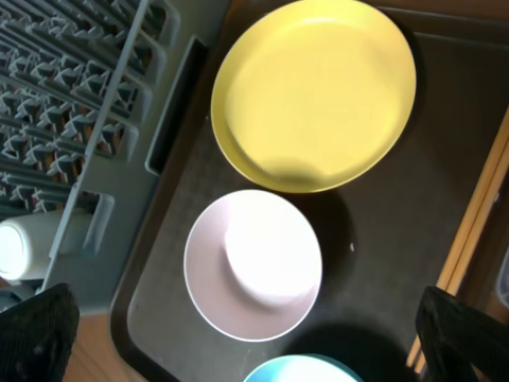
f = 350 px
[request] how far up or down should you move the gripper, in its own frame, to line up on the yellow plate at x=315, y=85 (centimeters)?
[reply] 2.6 centimeters up
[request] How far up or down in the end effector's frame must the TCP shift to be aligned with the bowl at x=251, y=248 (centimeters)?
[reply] 11.3 centimeters down
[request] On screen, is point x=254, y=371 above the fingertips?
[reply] no
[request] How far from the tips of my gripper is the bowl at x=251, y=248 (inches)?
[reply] 9.0 inches
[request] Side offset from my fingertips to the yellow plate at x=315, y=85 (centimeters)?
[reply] 6.7 centimeters to the right
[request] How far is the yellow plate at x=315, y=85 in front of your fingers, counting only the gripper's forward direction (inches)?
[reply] 10.5 inches
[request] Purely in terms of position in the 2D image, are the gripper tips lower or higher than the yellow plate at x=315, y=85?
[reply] lower
